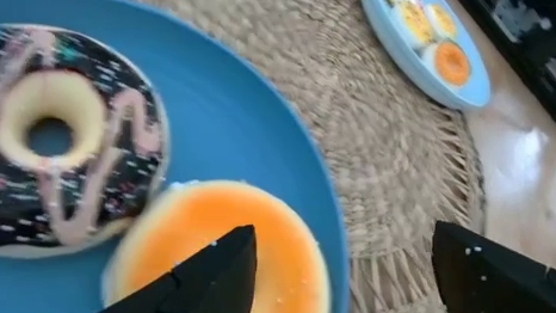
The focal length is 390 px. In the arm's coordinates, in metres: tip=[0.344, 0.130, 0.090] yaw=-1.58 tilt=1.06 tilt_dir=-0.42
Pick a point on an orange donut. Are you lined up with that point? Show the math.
Orange donut: pixel (284, 274)
Spot straight below the gripper: (261, 272)
Error right in the image: about 0.010 m
Error up in the image: about 0.001 m
Image right, in the arm's axes = (cos(yaw), sin(yaw)) = (cos(-1.58), sin(-1.58)) = (-0.009, -1.000)
Image up, in the arm's axes = (-sin(yaw), cos(yaw)) = (1.000, -0.009)
Move = error right * image right + error up * image up = 0.010 * (-0.009, -1.000) + 0.001 * (1.000, -0.009) = (0.001, -0.010) m
Target = tip + move = (0.344, 0.130) + (0.001, -0.010) = (0.345, 0.120) m
Length of the move = sqrt(0.001^2 + (-0.010)^2) = 0.010 m
Lined up (within 0.02 m)? 0.010 < 0.02, so yes
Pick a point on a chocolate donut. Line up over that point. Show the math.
Chocolate donut: pixel (41, 136)
Spot straight below the gripper: (261, 272)
Error right in the image: about -0.081 m
Error up in the image: about 0.039 m
Image right, in the arm's axes = (cos(yaw), sin(yaw)) = (cos(-1.58), sin(-1.58)) = (-0.009, -1.000)
Image up, in the arm's axes = (-sin(yaw), cos(yaw)) = (1.000, -0.009)
Move = error right * image right + error up * image up = -0.081 * (-0.009, -1.000) + 0.039 * (1.000, -0.009) = (0.040, 0.081) m
Target = tip + move = (0.344, 0.130) + (0.040, 0.081) = (0.384, 0.211) m
Length of the move = sqrt(0.040^2 + 0.081^2) = 0.090 m
Lined up before the move (within 0.02 m)? 0.090 >= 0.02, so no
